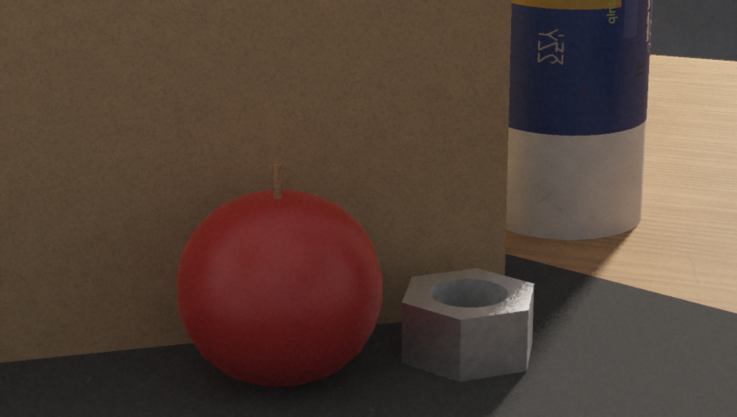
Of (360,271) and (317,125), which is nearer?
(360,271)

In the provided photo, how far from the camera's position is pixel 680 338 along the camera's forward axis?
1.864 ft

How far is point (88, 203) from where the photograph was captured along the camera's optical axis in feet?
1.778

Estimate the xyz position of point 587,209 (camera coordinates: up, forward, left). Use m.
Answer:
(0.000, 0.656, -0.080)

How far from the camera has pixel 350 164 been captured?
22.05 inches

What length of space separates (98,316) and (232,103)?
0.258ft

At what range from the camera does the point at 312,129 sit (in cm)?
55.3

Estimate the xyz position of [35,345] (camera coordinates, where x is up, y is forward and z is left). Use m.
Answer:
(-0.042, 0.552, 0.103)

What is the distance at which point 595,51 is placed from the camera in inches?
25.08

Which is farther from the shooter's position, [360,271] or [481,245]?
[481,245]

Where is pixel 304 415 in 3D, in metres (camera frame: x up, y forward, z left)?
(-0.060, 0.514, 0.018)

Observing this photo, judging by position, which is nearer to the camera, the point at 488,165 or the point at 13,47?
the point at 13,47

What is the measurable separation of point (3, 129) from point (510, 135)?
8.10 inches

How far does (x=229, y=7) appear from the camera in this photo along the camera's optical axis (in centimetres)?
53.4

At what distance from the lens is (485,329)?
53.3 cm

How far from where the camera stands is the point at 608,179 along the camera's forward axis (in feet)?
2.149

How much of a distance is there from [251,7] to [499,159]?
0.316ft

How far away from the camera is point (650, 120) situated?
2.667ft

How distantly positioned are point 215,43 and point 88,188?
0.058m

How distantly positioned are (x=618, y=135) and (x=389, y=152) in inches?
4.85

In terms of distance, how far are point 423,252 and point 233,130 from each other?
0.076 metres
